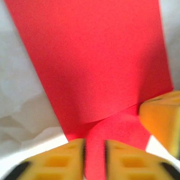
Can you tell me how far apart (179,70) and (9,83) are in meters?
0.13

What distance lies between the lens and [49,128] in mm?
101

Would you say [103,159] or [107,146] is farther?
[103,159]

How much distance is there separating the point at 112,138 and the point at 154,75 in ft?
0.20

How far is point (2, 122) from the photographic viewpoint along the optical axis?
9.1 centimetres

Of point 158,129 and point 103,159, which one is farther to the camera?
point 103,159

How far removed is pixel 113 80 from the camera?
0.360 ft

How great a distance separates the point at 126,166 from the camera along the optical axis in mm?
72

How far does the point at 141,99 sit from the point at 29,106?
0.08 m

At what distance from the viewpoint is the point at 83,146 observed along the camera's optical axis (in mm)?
82

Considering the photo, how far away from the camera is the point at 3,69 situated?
0.282 feet

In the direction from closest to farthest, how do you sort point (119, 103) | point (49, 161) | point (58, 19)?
point (49, 161) → point (58, 19) → point (119, 103)

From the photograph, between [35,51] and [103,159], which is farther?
[103,159]

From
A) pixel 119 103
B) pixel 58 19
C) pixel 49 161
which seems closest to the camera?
pixel 49 161

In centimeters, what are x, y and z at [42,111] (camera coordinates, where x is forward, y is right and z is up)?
(9.8, -3.0, -1.4)

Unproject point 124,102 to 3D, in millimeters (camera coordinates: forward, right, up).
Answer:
(117, 27, -10)

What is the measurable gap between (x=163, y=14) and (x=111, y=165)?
0.372ft

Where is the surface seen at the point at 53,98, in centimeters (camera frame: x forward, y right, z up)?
(9.8, -2.3, -0.6)

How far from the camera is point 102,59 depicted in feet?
0.34

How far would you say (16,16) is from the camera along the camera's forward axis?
8.2 cm

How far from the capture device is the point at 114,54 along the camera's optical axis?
10.6 centimetres

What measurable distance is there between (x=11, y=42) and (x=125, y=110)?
89 mm

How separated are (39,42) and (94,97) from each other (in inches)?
1.97
